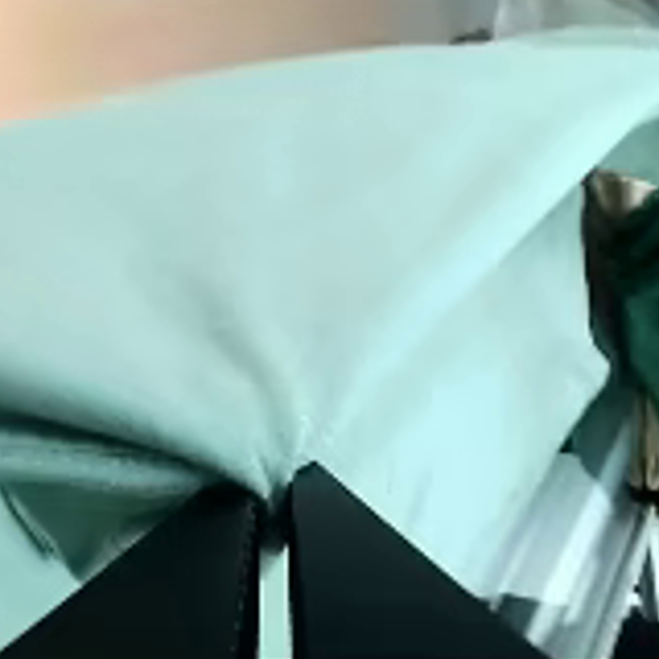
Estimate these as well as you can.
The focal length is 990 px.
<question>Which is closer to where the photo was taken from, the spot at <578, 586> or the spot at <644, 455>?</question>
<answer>The spot at <578, 586></answer>
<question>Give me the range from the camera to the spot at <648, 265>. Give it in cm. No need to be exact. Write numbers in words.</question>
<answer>Eighty-three centimetres</answer>
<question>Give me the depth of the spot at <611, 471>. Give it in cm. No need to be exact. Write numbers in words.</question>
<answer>Eighty-four centimetres</answer>
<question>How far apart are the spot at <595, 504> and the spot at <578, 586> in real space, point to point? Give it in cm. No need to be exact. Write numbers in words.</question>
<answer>Seven centimetres</answer>
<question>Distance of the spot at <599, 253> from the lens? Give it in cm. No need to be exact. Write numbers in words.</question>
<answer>Eighty-five centimetres</answer>
